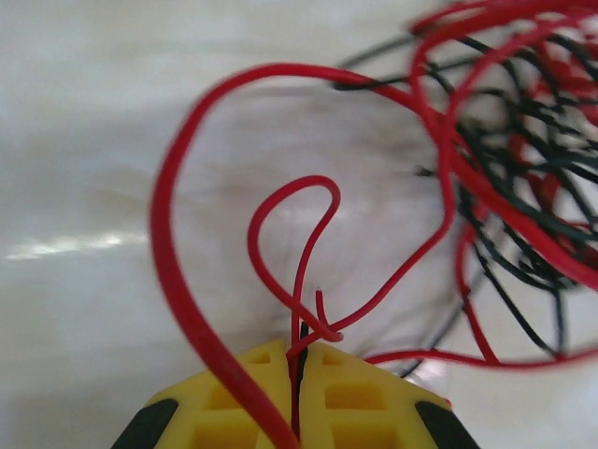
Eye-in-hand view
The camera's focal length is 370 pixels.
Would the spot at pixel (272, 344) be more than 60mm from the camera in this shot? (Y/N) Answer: Y
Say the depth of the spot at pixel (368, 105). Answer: 100mm
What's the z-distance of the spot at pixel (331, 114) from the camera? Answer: 98mm
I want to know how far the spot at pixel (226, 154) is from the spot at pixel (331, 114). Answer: 30mm
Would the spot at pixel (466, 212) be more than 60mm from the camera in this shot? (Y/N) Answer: Y
